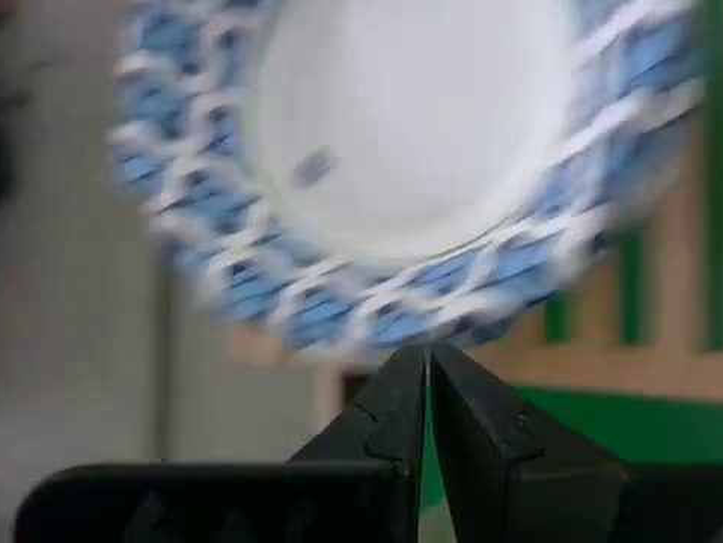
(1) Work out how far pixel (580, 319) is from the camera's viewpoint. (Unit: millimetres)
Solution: 181 mm
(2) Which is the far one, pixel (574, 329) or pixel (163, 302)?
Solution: pixel (163, 302)
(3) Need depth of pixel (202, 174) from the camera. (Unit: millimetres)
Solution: 189 mm
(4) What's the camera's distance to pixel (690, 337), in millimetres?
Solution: 165 mm
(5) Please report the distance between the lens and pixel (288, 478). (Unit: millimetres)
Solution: 35 mm
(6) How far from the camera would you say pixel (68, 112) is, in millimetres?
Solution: 1837 mm
